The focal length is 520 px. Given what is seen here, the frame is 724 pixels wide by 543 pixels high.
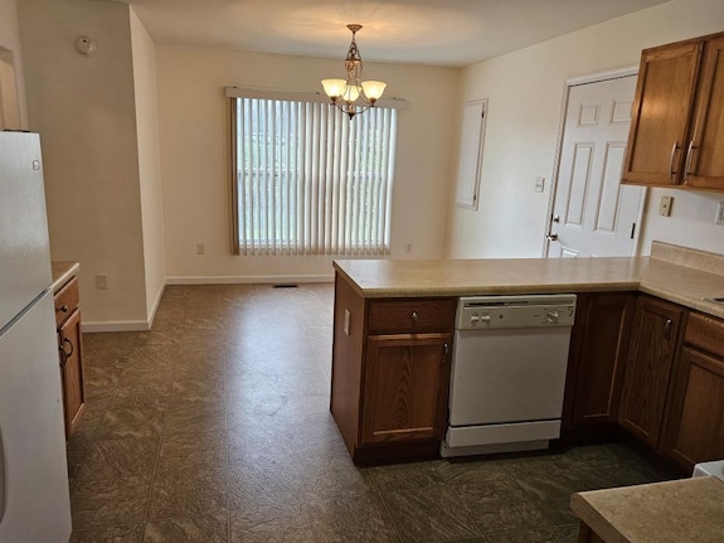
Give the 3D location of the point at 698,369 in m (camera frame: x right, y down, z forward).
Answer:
(1.48, 0.43, 2.28)

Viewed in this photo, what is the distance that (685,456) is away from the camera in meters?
2.35

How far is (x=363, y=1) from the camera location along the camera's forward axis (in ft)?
11.5

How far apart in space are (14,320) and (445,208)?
17.8 ft

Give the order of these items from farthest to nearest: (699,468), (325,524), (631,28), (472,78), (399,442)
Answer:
(472,78), (631,28), (399,442), (325,524), (699,468)

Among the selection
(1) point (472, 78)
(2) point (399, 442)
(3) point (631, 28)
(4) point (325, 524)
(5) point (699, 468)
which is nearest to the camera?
(5) point (699, 468)

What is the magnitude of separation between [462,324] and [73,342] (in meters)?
1.89

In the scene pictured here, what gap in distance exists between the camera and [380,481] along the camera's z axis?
2429 millimetres

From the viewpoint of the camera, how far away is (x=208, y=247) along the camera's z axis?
5779 mm

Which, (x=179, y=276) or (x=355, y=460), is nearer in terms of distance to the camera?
(x=355, y=460)

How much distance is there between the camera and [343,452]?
266 cm

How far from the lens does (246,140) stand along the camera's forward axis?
5.61 meters

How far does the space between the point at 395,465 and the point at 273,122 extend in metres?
4.16

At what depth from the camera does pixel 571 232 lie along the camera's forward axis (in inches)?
160

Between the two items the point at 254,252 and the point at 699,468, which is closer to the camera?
the point at 699,468

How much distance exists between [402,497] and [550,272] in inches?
54.1

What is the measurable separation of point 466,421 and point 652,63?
2134 mm

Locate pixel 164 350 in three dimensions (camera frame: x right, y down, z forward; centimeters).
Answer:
(-149, 60, 391)

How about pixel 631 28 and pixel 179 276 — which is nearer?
pixel 631 28

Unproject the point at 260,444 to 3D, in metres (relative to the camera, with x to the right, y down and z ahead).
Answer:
(-0.53, 0.90, 2.71)

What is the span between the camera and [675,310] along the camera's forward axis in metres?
2.41

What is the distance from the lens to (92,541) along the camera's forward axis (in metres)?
1.98

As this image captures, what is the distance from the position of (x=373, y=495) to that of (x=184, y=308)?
3233mm
